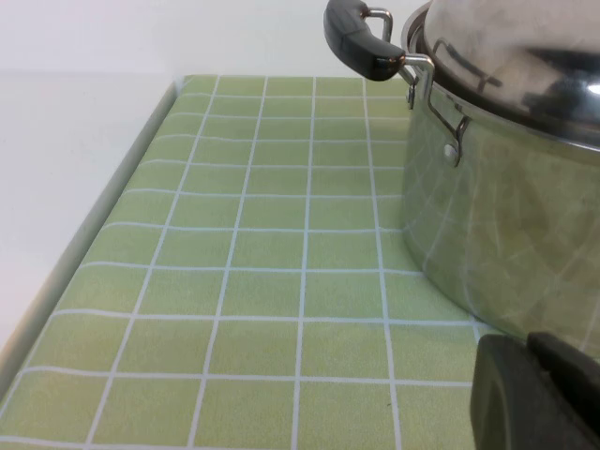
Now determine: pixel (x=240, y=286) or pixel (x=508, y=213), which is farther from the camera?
Pixel (x=240, y=286)
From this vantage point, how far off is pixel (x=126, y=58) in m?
0.626 metres
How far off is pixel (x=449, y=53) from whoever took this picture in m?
0.296 metres
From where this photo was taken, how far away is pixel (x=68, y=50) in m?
0.626 metres
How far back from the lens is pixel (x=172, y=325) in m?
0.340 metres
